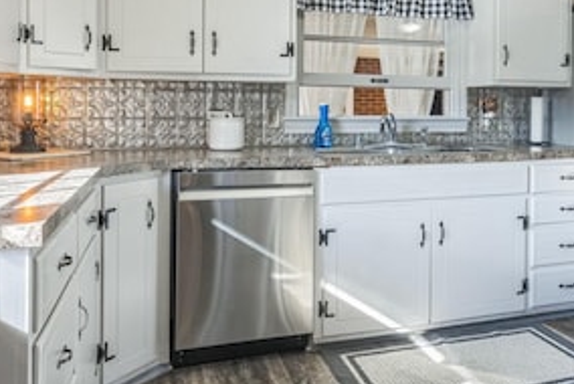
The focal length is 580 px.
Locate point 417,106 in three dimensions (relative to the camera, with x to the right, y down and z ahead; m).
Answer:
(0.84, -0.55, 3.58)

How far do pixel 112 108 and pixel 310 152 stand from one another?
42.2 inches

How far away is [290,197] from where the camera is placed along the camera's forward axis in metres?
2.73

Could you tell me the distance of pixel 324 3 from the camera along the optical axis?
10.7ft

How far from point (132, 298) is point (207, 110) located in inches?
44.4

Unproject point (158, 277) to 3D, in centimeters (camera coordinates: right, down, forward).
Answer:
(-54, 35, 269)

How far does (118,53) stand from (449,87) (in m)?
2.00

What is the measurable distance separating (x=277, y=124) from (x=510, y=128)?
1.58 meters

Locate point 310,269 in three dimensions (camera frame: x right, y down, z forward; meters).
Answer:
(0.13, 0.35, 2.83)

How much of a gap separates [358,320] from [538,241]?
111 centimetres

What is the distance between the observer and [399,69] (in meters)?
3.52

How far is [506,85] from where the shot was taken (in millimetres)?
3286

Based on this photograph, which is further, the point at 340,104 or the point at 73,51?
the point at 340,104

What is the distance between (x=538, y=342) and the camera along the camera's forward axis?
9.48 ft

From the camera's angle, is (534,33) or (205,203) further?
(534,33)

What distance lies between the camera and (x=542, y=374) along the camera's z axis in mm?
2552

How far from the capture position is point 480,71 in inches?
133

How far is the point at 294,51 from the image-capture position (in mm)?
2967

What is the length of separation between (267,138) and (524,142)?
174 cm

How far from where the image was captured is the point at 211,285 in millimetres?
2705
